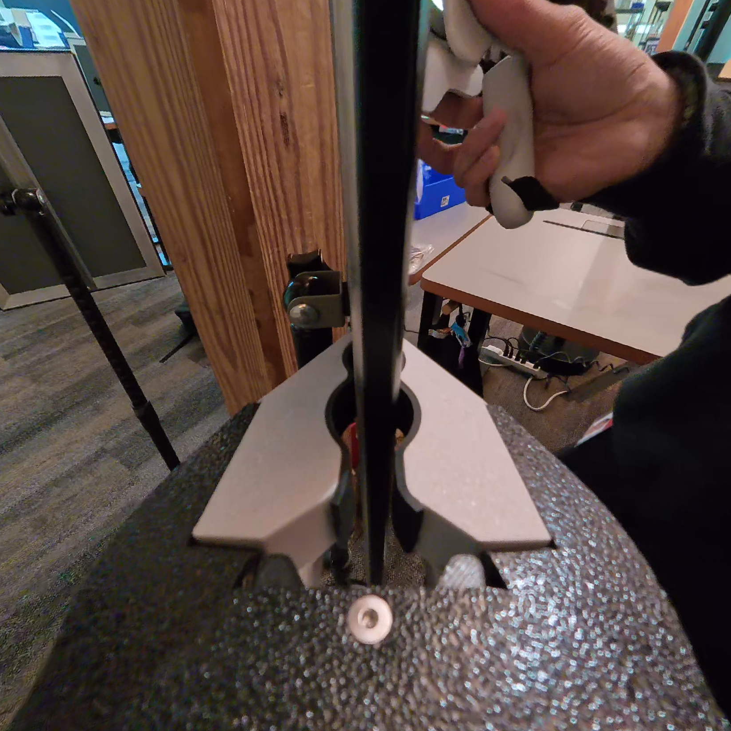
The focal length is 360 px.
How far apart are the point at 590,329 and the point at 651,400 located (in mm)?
480

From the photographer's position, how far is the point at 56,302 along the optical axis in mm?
2139

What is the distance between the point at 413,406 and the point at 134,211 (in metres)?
0.686

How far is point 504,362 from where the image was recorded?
174.7 centimetres

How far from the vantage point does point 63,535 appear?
1.144 meters

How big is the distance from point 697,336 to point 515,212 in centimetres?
20.0

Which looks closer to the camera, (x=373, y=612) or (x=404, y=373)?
(x=373, y=612)

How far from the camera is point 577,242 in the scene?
1.087 m

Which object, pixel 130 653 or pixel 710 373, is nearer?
pixel 130 653

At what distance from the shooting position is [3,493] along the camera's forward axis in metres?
1.250

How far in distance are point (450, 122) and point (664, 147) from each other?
122mm

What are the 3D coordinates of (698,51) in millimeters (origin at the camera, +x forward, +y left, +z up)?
(1074, -1002, 937)

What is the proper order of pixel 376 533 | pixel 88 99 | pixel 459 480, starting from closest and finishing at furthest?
1. pixel 459 480
2. pixel 376 533
3. pixel 88 99

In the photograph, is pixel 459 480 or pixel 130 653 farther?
pixel 459 480

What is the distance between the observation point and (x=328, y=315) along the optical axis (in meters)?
0.126

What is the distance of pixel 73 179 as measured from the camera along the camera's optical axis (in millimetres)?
540

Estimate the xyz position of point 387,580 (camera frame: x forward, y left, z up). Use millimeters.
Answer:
(1052, -69, -648)

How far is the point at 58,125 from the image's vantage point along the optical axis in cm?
50.5

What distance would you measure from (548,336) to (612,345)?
1.033 metres

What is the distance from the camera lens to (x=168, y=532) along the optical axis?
65 mm

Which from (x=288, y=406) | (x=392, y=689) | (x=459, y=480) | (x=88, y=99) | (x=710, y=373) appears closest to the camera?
(x=392, y=689)

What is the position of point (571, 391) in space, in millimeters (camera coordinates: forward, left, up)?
(1647, -969, -127)

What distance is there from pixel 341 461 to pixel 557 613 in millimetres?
46
